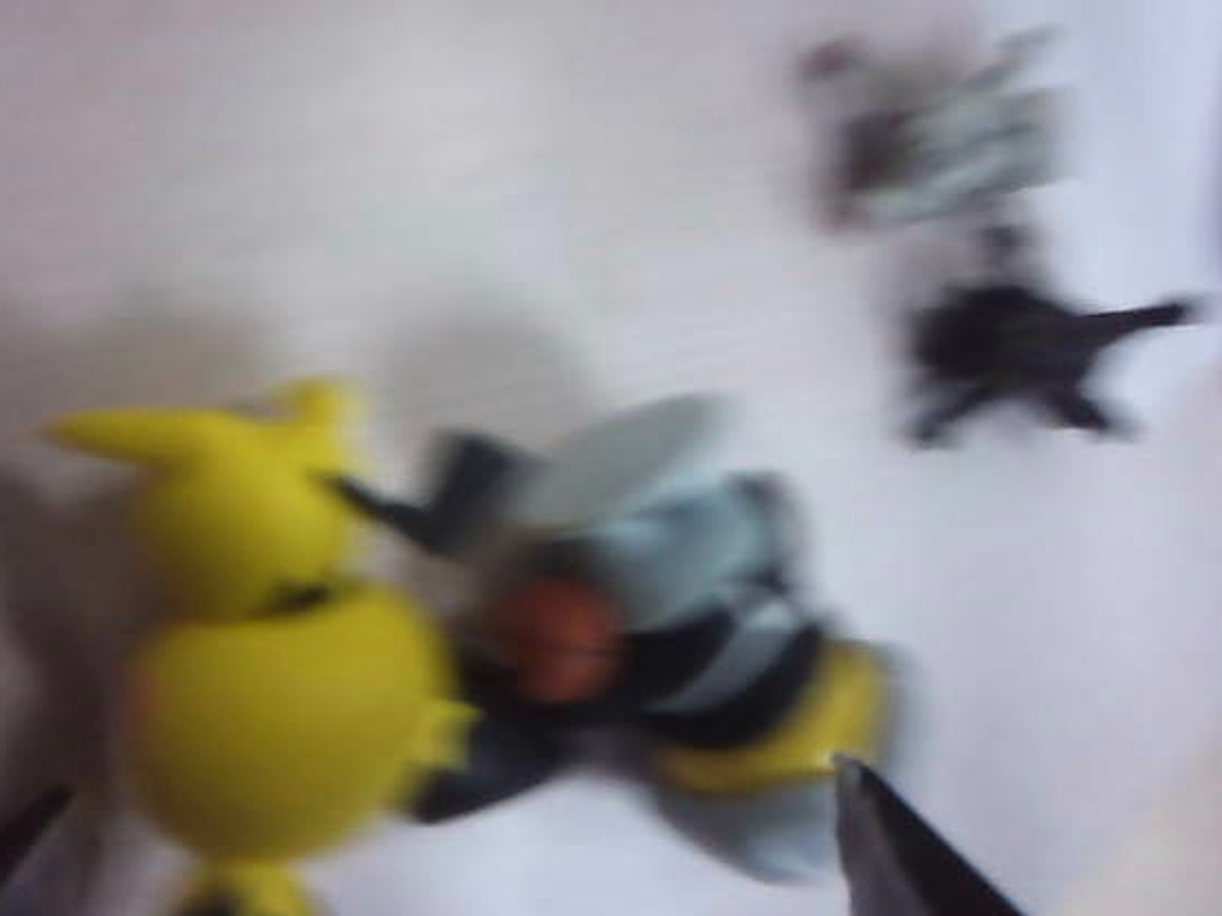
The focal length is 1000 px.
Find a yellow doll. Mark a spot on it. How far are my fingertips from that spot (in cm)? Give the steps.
Where the fingertips would meet: at (456, 808), depth: about 9.5 cm
Yellow doll: at (287, 712), depth: about 9.3 cm
Forward = object depth - fingertip depth = 9.3 - 9.5 = -0.2 cm
Right of the fingertips: about -1.6 cm
Down from the fingertips: about -1.0 cm
Distance = sqrt(forward^2 + right^2 + down^2) = sqrt((-0.2)^2 + (-1.6)^2 + (-1.0)^2) = 1.9 cm
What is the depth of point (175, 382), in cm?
11.3
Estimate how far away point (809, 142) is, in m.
0.175
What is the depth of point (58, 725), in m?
0.106
